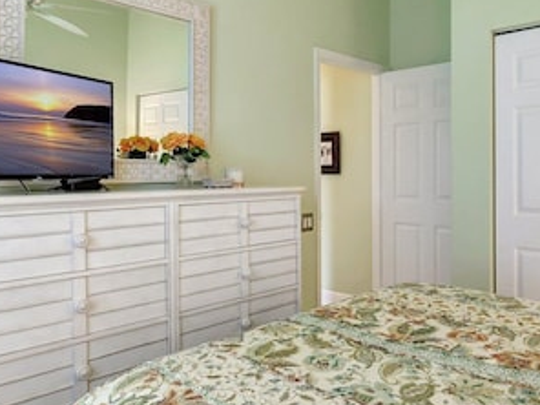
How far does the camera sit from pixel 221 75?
2.98m

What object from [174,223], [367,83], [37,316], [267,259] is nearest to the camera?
[37,316]

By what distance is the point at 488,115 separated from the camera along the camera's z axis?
9.46 ft

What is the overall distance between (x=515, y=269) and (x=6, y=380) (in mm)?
2554

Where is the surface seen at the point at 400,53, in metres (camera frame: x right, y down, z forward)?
(1.06, -1.20, 3.96)

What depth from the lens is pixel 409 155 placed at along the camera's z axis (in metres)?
3.80

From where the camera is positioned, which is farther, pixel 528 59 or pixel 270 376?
pixel 528 59

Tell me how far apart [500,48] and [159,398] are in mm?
2697

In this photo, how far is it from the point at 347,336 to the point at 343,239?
317 cm

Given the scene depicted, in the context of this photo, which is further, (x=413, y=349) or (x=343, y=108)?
(x=343, y=108)

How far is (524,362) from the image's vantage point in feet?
4.21

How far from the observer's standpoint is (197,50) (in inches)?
111

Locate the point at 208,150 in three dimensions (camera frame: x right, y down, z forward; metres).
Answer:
(-0.34, -0.30, 2.92)

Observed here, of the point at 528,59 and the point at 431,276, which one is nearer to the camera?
the point at 528,59

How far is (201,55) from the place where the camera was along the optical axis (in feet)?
9.29

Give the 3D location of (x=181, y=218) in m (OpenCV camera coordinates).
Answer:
(-0.38, 0.06, 2.22)

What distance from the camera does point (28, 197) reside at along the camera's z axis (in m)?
1.74

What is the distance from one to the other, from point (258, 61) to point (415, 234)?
5.80ft

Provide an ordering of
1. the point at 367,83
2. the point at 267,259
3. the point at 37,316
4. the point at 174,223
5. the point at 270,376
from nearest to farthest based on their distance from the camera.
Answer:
1. the point at 270,376
2. the point at 37,316
3. the point at 174,223
4. the point at 267,259
5. the point at 367,83

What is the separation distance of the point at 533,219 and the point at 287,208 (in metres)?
1.40

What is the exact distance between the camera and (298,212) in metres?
2.79

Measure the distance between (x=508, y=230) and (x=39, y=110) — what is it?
251 centimetres

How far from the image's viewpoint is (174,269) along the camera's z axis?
2.20m
